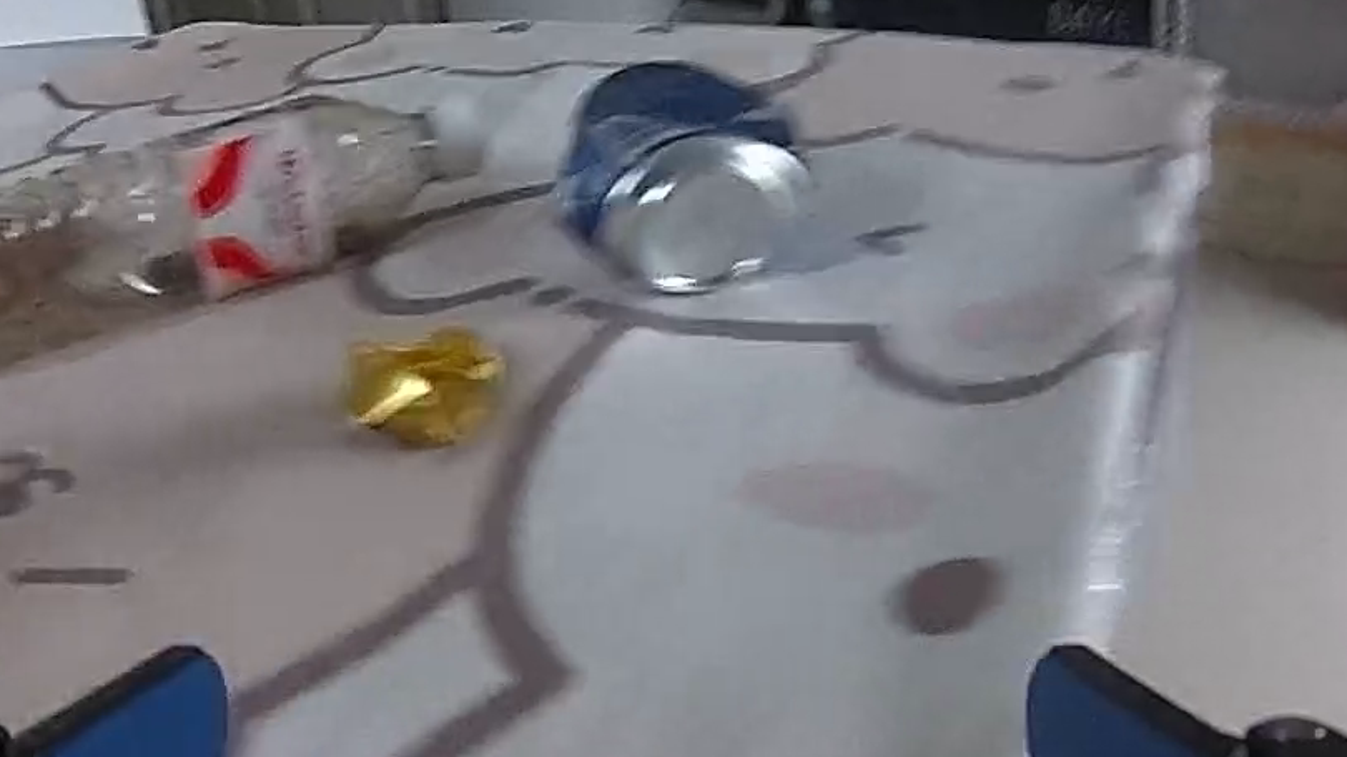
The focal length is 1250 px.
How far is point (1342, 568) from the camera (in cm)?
130.0
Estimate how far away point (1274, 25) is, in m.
1.787
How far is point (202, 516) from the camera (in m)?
0.324
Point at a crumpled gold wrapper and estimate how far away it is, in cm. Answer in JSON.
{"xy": [421, 381], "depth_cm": 34.9}
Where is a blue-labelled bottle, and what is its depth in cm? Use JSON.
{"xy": [687, 178], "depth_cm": 38.3}
